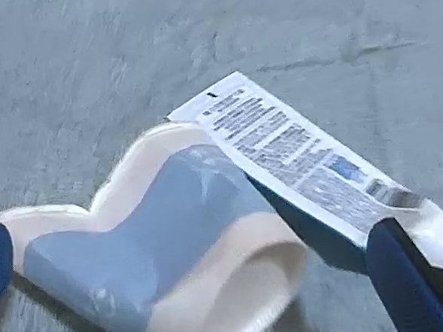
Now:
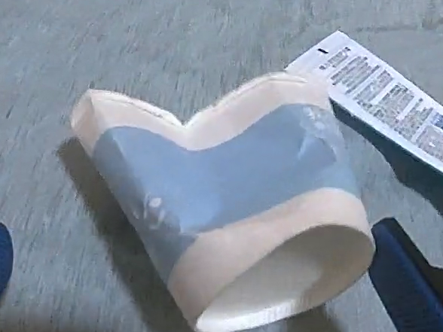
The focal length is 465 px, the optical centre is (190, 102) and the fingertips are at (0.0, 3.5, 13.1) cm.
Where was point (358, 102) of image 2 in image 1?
[239, 148]
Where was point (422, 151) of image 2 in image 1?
[303, 198]
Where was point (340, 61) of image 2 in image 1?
[228, 104]
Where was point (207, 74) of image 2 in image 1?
[89, 127]
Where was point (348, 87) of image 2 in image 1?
[231, 132]
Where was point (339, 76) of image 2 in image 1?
[223, 121]
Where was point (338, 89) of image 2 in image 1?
[219, 134]
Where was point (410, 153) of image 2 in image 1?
[288, 202]
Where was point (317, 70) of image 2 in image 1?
[200, 116]
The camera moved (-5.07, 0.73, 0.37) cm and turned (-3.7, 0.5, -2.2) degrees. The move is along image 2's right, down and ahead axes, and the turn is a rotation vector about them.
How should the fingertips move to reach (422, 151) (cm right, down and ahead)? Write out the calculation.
Match in image 1: (303, 198)
Lens distortion: too large to triangulate
Depth by eye ~ 16.1 cm
Right of the camera ~ 8.8 cm
Down from the camera ~ 1.9 cm
From the fingertips = (right, down, depth) - fingertips = (8.8, 1.9, 16.1) - (0.0, 3.5, 13.1) = (8.8, -1.6, 3.0) cm
Is that point where the fingertips would close? no
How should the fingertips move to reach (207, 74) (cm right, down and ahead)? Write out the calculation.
Match in image 1: (89, 127)
Lens distortion: small
Corrected for the turn = (89, 127) rotated by (3.7, -0.5, 2.2) degrees = (85, 93)
Parallax in x = 85 - 207 = -122 px
Pixels from centre = 85 - 190 = -105 px
Depth = (focal length * move right - pixels from centre * move ahead) / parallax = (465 * (-5.07) - (-105) * 0.37) / (-122) = (-2357.55 - (-38.85)) / (-122) = -2318.7 / (-122) = 19.0 cm
Right of the camera = (x - centre x) * depth / focal length = (207 - 190) * 19.0 / 465 = 0.7 cm
Down from the camera = (y - centre y) * depth / focal length = (74 - 102) * 19.0 / 465 = -1.1 cm
From the fingertips = (right, down, depth) - fingertips = (0.7, -1.1, 19.0) - (0.0, 3.5, 13.1) = (0.7, -4.6, 5.9) cm
Is that point where the fingertips would close? no
